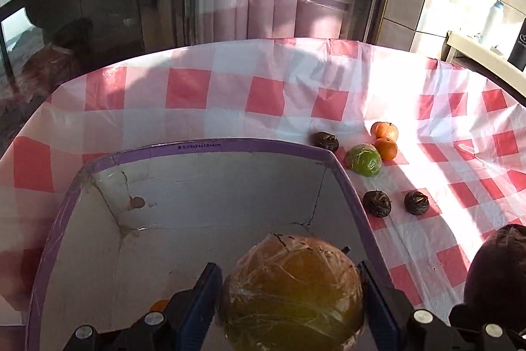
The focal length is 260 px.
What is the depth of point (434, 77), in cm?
41.4
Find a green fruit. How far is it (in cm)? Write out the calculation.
Position in the image: (364, 158)
Edge pixels: (349, 151), (381, 167)
Size in pixels = sqrt((381 - 349)^2 + (167 - 151)^2) = 36 px
Physical size: about 5.5 cm
Depth = focal length * physical size / size in pixels = 260 * 5.5 / 36 = 39.7 cm
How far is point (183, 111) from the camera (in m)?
0.310
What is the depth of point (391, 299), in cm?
8.6
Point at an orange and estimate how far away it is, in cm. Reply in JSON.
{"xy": [387, 148], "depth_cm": 39.7}
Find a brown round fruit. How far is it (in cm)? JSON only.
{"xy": [375, 201], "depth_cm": 33.1}
